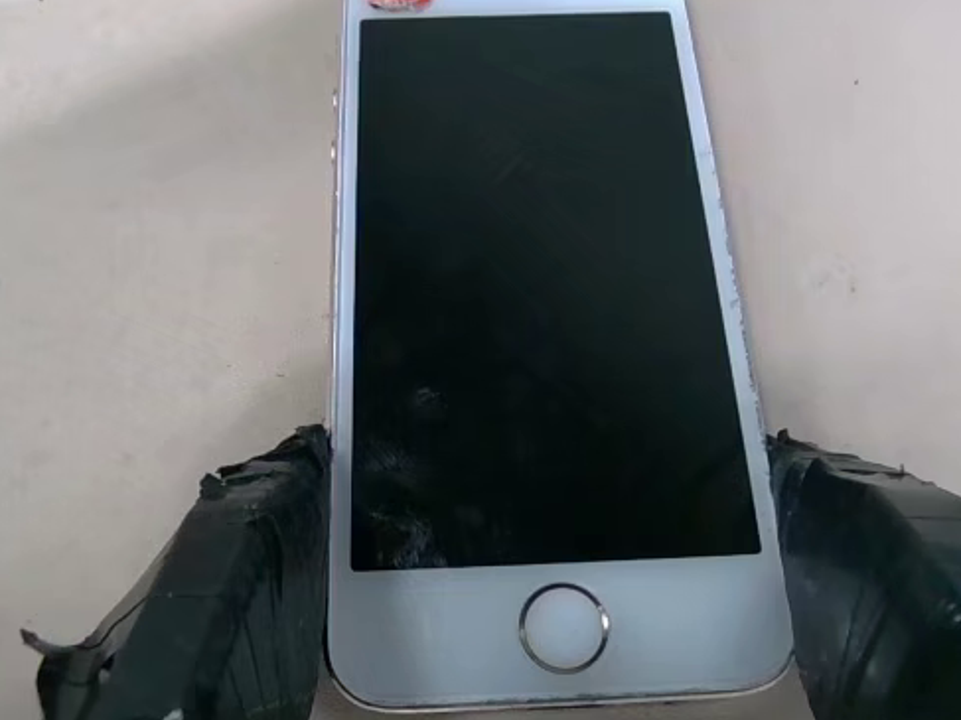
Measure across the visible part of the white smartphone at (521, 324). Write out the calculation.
Physical size: about 5.5 cm
Opposite edges: (332, 332), (740, 316)
Apparent size = sqrt((740 - 332)^2 + (332 - 316)^2) = 408 px
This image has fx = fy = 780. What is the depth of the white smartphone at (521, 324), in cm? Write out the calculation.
Depth = focal length * physical size / apparent size = 780 * 5.5 / 408 = 10.5 cm
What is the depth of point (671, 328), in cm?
10.6
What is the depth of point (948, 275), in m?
0.110
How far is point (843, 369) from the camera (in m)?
0.105
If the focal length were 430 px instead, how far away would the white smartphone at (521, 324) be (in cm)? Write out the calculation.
Depth = focal length * physical size / apparent size = 430 * 5.5 / 408 = 5.8 cm
